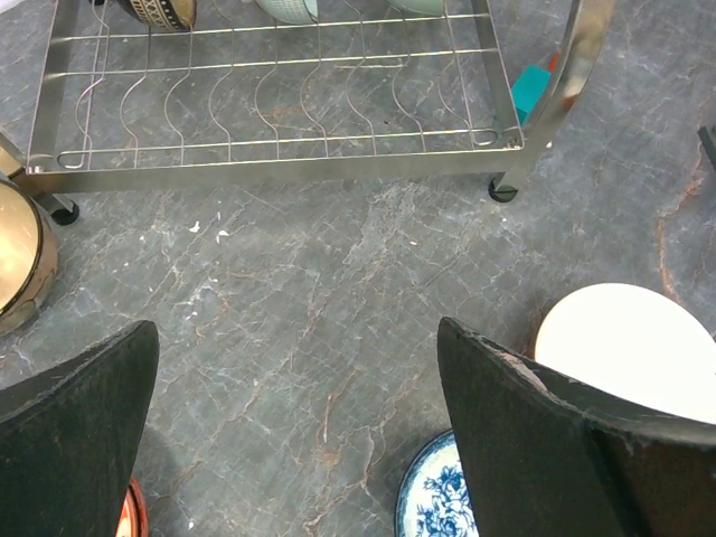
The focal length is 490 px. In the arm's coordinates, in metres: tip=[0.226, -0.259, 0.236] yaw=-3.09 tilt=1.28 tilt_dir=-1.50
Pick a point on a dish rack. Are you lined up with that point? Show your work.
Dish rack: at (250, 100)
Spot straight below the gripper: (316, 414)
Error right in the image ≈ -0.058 m
Error up in the image ≈ 0.287 m
Image right, in the arm's axes = (cos(yaw), sin(yaw)) = (cos(-3.09), sin(-3.09)) = (-0.999, -0.052)
Image up, in the arm's axes = (-sin(yaw), cos(yaw)) = (0.052, -0.999)
Move = error right × image right + error up × image up = -0.058 × (-0.999, -0.052) + 0.287 × (0.052, -0.999) = (0.073, -0.284) m
Goal = tip + move = (0.226, -0.259) + (0.073, -0.284) = (0.299, -0.543) m
Distance to move = √(0.073² + (-0.284)²) = 0.293 m
Lined up (within 0.02 m)? 0.293 ≥ 0.02, so no
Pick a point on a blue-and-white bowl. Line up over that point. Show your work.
Blue-and-white bowl: at (434, 503)
Spot straight below the gripper: (316, 414)
Error right in the image ≈ 0.077 m
Error up in the image ≈ -0.059 m
Image right, in the arm's axes = (cos(yaw), sin(yaw)) = (cos(-3.09), sin(-3.09)) = (-0.999, -0.052)
Image up, in the arm's axes = (-sin(yaw), cos(yaw)) = (0.052, -0.999)
Move = error right × image right + error up × image up = 0.077 × (-0.999, -0.052) + (-0.059) × (0.052, -0.999) = (-0.080, 0.055) m
Goal = tip + move = (0.226, -0.259) + (-0.080, 0.055) = (0.146, -0.204) m
Distance to move = √((-0.080)² + 0.055²) = 0.097 m
Lined up to begin with (within 0.02 m)? 0.097 ≥ 0.02, so no
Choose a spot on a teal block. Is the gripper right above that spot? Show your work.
Teal block: at (533, 73)
Spot straight below the gripper: (316, 414)
Error right in the image ≈ 0.197 m
Error up in the image ≈ 0.283 m
Image right, in the arm's axes = (cos(yaw), sin(yaw)) = (cos(-3.09), sin(-3.09)) = (-0.999, -0.052)
Image up, in the arm's axes = (-sin(yaw), cos(yaw)) = (0.052, -0.999)
Move = error right × image right + error up × image up = 0.197 × (-0.999, -0.052) + 0.283 × (0.052, -0.999) = (-0.182, -0.293) m
Goal = tip + move = (0.226, -0.259) + (-0.182, -0.293) = (0.044, -0.552) m
Distance to move = √((-0.182)² + (-0.293)²) = 0.345 m
Lined up (within 0.02 m)? 0.345 ≥ 0.02, so no
